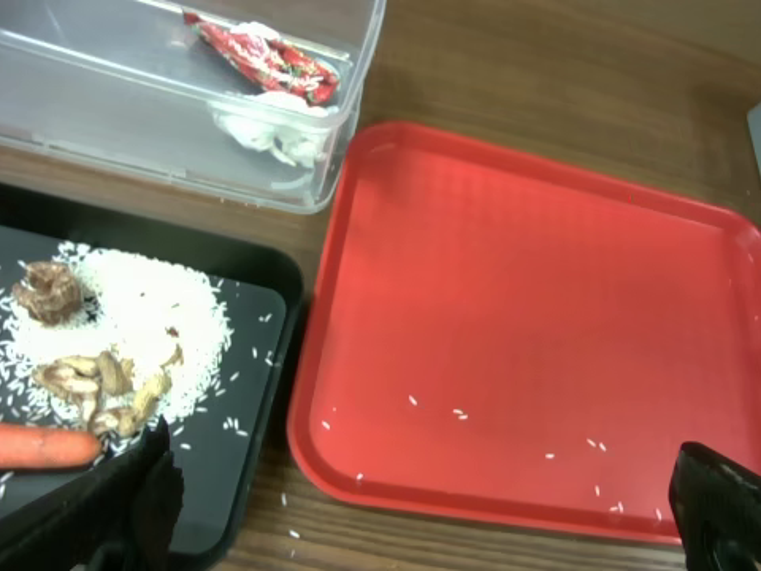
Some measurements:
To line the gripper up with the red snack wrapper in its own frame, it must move 5.2 centimeters up.
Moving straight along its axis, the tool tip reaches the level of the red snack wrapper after 39.4 centimeters.
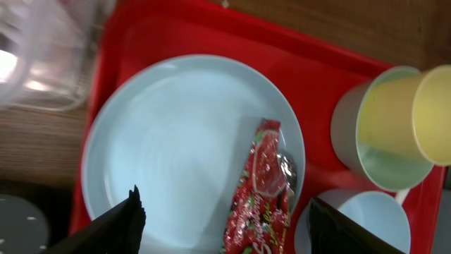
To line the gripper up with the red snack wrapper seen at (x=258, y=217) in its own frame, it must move 9.1 centimeters down.
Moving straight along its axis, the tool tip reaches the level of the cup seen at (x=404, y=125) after 8.2 centimeters.
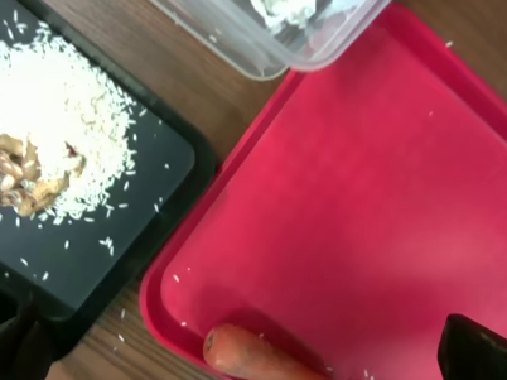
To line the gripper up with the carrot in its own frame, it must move 16.2 centimeters down.
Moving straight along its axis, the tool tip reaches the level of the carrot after 14.1 centimeters.
